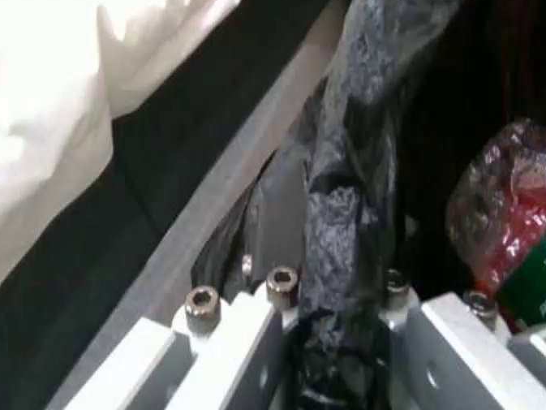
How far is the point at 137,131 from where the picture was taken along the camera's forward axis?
0.41 meters

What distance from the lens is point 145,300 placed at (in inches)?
16.44

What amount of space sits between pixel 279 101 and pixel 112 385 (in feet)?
1.70

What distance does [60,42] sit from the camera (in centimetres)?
28.8

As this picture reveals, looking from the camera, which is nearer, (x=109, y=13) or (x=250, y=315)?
(x=250, y=315)

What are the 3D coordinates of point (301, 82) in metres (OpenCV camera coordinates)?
(0.046, -0.146, 0.622)

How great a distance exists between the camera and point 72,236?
0.37m

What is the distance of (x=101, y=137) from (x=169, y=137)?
0.11 metres

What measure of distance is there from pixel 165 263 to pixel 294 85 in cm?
29.1

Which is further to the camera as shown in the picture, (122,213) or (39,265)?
(122,213)

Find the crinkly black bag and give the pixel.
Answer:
[362, 135]

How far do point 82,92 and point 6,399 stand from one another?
20.8cm

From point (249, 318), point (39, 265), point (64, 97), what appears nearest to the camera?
point (249, 318)

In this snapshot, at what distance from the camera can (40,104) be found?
0.28m

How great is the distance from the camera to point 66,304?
0.38 metres

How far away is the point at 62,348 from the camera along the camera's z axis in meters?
0.38

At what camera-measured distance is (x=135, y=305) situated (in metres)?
0.42

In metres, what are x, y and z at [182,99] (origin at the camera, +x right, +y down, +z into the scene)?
(-0.103, -0.090, 0.449)
